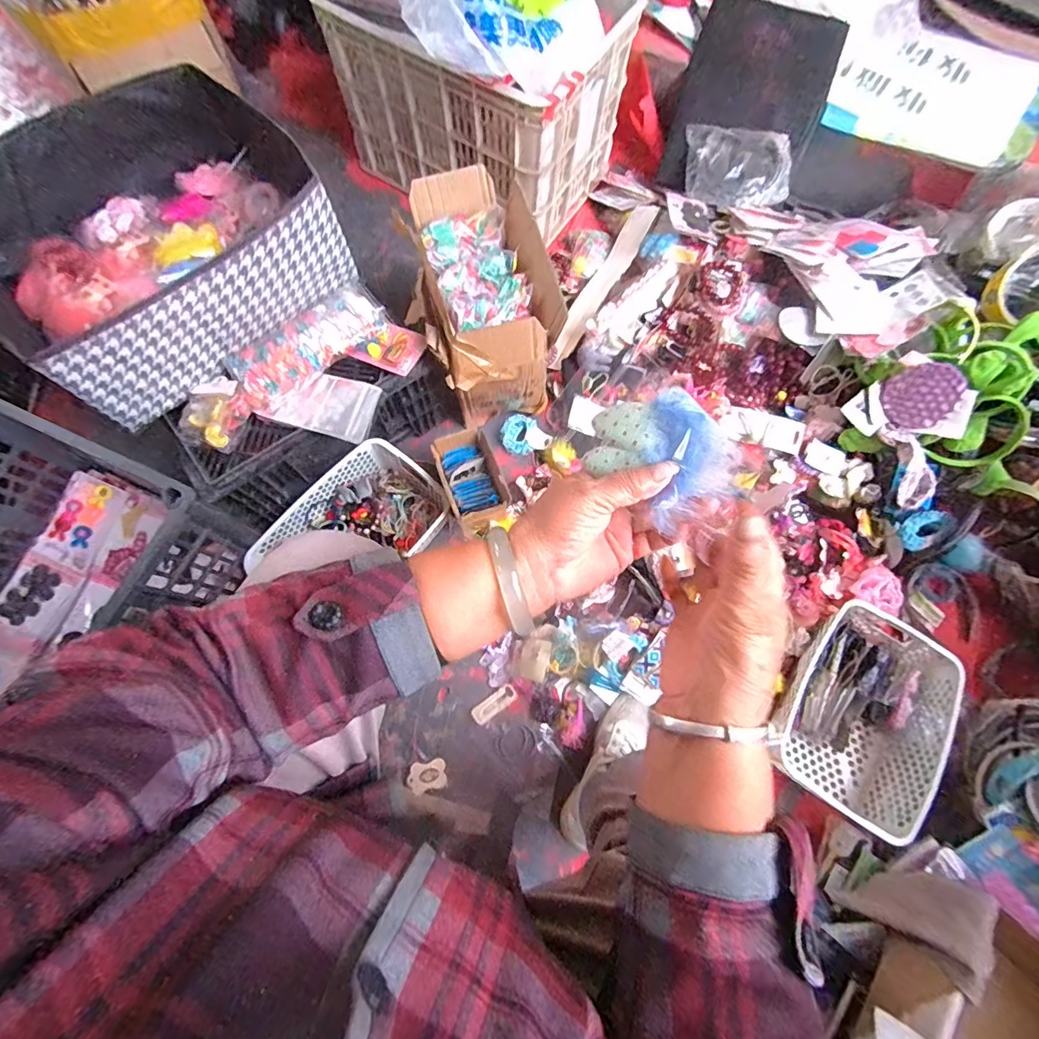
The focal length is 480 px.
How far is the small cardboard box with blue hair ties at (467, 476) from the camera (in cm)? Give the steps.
Opposite edges: (446, 435), (487, 531)
True size ≈ 17.2 cm
Apparent size = √((487 − 446)² + (531 − 435)²) = 104 px
Depth = focal length × true size / apparent size = 480 × 17.2 / 104 = 79.4 cm
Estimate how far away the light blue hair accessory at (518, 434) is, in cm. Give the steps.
Opposite edges: (516, 413), (516, 455)
True size ≈ 7.9 cm
Apparent size = 455 − 413 = 42 px
Depth = focal length × true size / apparent size = 480 × 7.9 / 42 = 90.3 cm
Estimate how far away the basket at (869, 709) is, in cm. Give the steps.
Opposite edges: (917, 630), (829, 807)
True size ≈ 30.4 cm
Apparent size = √((917 − 829)² + (807 − 630)²) = 198 px
Depth = focal length × true size / apparent size = 480 × 30.4 / 198 = 73.7 cm
